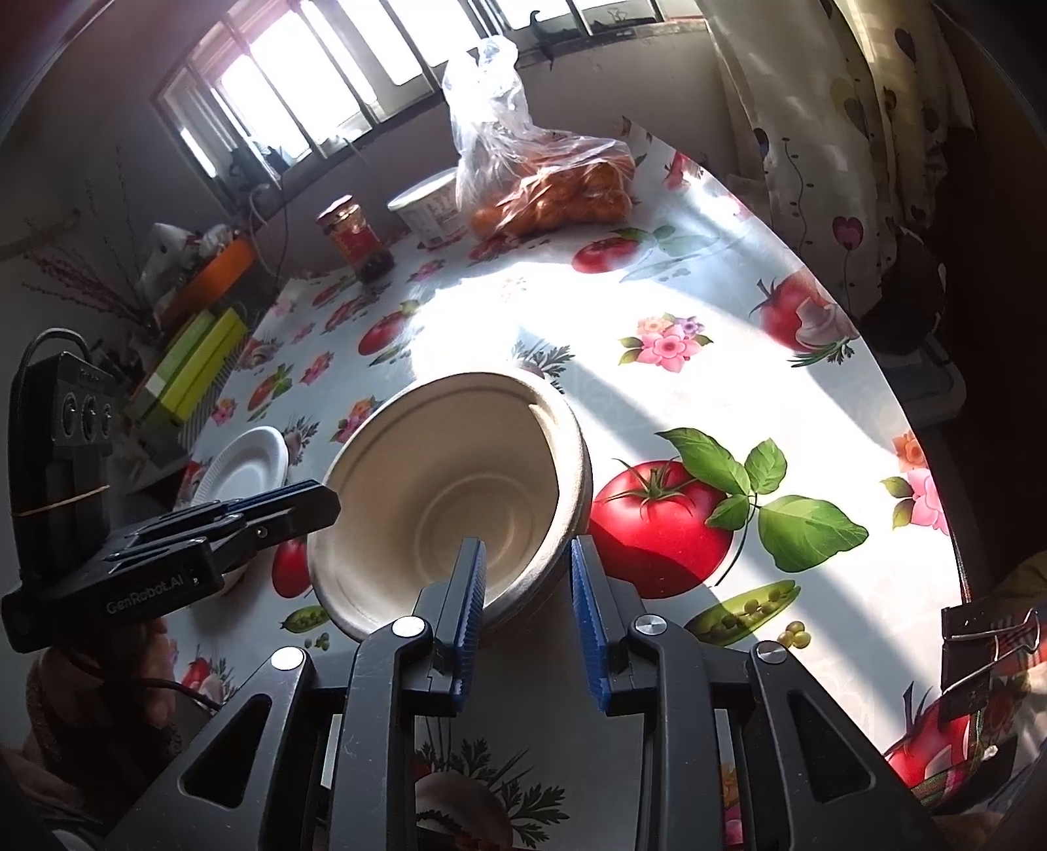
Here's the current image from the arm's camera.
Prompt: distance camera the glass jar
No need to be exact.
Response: I'd estimate 47 cm.

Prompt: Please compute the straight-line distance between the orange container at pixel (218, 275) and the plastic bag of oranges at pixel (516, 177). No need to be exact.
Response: 70 cm

